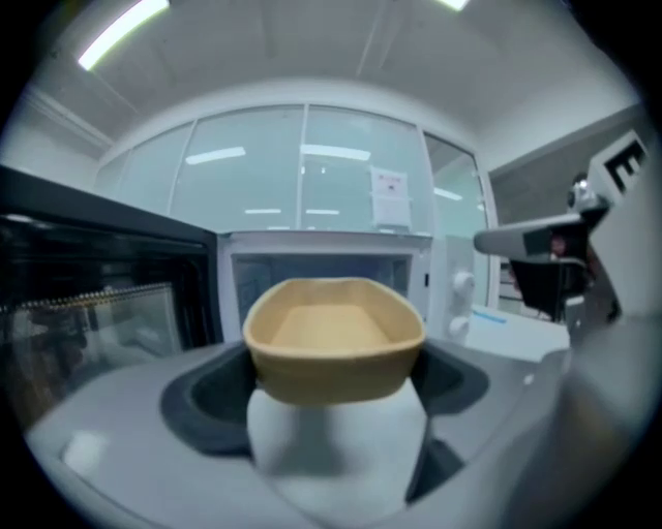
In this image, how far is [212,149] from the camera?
88.8cm

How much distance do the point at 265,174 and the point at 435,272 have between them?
3.782ft

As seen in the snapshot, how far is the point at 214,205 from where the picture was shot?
0.900m

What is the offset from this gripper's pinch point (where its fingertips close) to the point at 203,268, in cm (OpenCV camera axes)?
(-15.8, -4.9, 4.2)

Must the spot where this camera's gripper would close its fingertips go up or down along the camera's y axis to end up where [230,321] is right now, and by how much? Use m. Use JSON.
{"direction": "down", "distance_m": 0.029}

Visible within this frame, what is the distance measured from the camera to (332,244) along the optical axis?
0.704 feet

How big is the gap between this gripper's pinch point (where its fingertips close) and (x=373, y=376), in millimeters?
55

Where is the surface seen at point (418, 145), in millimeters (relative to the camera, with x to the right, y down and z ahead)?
(792, -1096, 1110)

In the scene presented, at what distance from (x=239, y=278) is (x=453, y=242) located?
0.344 m

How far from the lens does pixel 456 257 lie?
0.209m

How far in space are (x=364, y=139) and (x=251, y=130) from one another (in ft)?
2.973

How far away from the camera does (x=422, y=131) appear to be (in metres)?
1.110

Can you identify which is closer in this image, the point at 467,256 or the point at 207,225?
the point at 467,256

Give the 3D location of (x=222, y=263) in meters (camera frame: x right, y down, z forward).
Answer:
(-0.148, -0.001, 0.187)

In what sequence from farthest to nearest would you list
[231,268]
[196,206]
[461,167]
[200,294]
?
1. [461,167]
2. [196,206]
3. [231,268]
4. [200,294]

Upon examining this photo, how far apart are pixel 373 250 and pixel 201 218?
1222 mm

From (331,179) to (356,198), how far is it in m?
0.222

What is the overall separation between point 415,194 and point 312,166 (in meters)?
0.814

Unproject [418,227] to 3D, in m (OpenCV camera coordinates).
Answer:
(0.667, -0.285, 1.094)

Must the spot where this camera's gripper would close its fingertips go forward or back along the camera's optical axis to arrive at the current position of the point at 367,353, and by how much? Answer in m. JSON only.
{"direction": "back", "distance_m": 0.058}

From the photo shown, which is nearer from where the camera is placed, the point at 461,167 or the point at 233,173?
the point at 233,173

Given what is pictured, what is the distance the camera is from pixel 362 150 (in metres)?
1.039

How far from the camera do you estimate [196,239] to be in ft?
0.452

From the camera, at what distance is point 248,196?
36.69 inches

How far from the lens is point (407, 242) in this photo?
0.751 feet

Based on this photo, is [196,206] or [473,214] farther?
[473,214]

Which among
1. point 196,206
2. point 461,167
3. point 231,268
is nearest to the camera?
point 231,268
